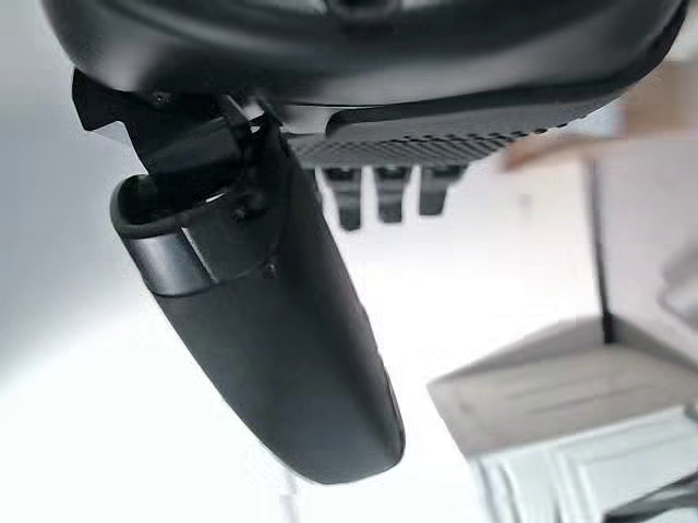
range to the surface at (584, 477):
619 millimetres.
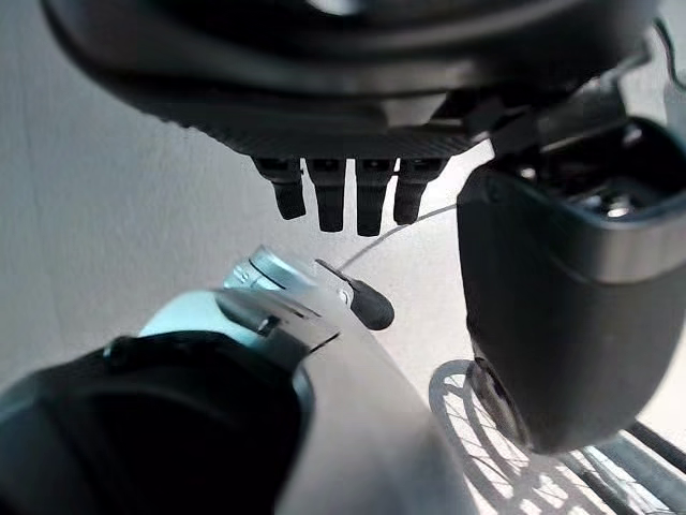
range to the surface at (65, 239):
613 millimetres.
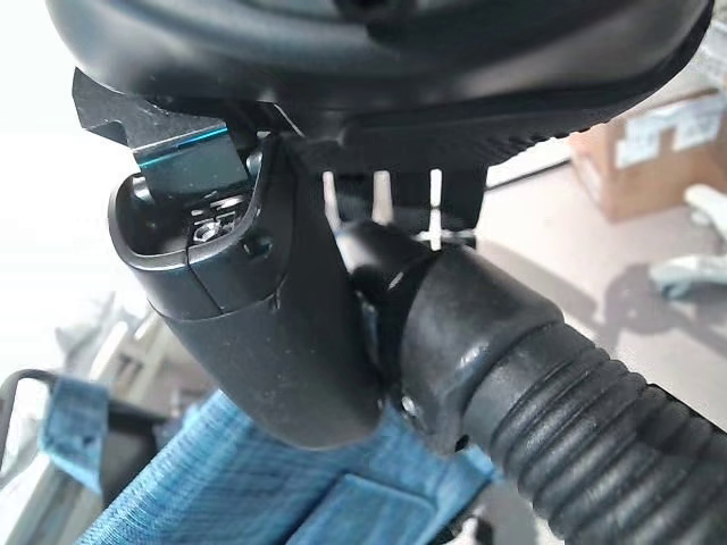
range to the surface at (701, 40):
65 millimetres.
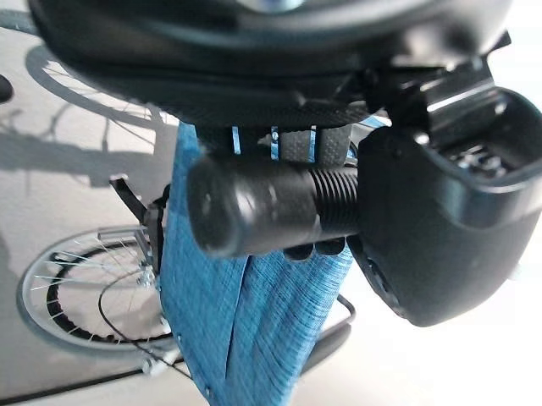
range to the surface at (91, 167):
686 millimetres.
